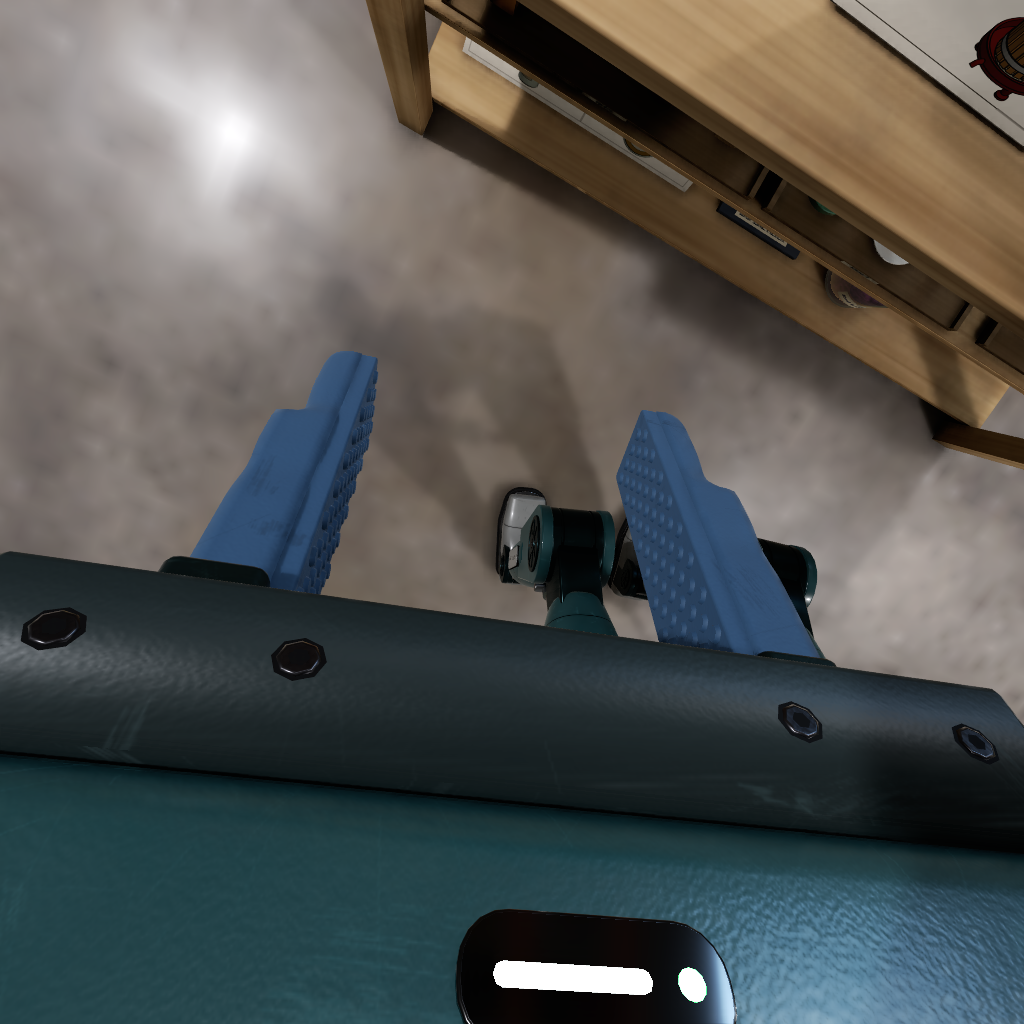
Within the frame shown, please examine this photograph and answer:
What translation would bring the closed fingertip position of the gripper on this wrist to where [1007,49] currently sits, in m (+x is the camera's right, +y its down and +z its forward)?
(0.286, -0.244, 0.216)

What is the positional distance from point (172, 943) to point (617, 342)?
1.251m

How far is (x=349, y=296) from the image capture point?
3.775ft

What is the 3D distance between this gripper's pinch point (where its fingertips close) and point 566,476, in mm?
1147

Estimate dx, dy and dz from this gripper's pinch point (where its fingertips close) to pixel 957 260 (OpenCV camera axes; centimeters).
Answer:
(30.4, -14.9, 28.4)

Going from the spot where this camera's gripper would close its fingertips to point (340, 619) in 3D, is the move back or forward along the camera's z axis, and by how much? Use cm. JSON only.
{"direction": "back", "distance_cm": 8.8}

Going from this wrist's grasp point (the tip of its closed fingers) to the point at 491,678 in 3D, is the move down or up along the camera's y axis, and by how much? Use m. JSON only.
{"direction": "down", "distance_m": 0.038}

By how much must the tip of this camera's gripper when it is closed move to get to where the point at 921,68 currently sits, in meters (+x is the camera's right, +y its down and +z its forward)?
(0.255, -0.252, 0.245)

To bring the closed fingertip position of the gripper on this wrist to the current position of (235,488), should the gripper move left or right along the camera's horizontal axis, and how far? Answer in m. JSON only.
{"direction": "left", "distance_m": 0.039}

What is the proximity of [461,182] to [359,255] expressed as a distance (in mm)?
218

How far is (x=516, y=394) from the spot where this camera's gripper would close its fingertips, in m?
1.100

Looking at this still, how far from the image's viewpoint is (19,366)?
113.5 cm

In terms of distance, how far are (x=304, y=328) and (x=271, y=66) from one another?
40.7 centimetres

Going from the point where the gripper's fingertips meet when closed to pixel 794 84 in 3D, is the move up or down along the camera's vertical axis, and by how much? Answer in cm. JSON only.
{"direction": "up", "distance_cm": 24.1}

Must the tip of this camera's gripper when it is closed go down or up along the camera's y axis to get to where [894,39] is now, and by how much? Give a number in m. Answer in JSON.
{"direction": "up", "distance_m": 0.261}

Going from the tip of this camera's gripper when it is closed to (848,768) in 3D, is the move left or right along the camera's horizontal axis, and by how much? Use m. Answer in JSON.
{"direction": "right", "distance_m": 0.035}

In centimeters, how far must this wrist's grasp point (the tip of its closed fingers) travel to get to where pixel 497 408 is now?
110.0

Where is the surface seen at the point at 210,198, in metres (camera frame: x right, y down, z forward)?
(-0.510, -0.530, 1.083)

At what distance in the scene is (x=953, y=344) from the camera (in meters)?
0.879

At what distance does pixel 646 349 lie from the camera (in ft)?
4.032
